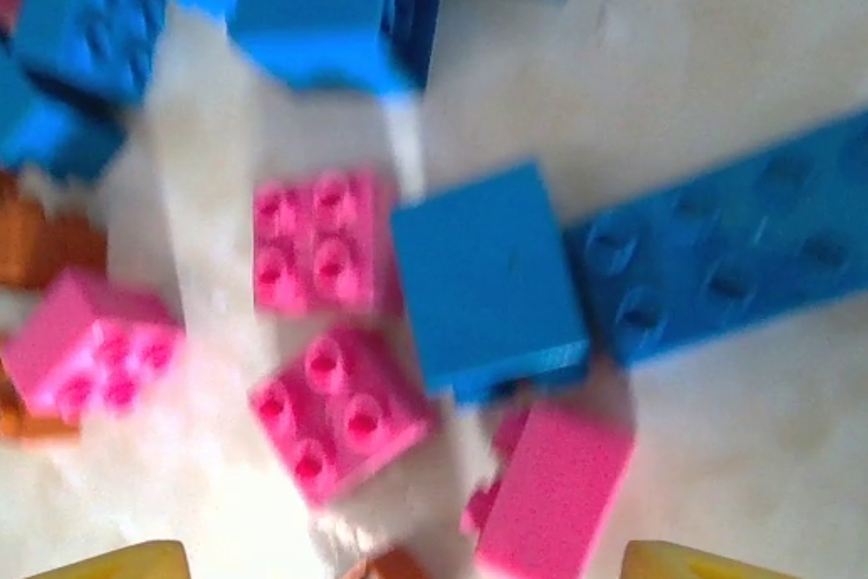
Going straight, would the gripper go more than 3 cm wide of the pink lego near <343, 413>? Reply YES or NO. NO
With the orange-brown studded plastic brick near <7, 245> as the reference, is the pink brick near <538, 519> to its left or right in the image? Right
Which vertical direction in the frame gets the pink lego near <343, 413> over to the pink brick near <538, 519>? Down
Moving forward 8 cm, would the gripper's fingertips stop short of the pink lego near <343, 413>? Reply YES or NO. NO
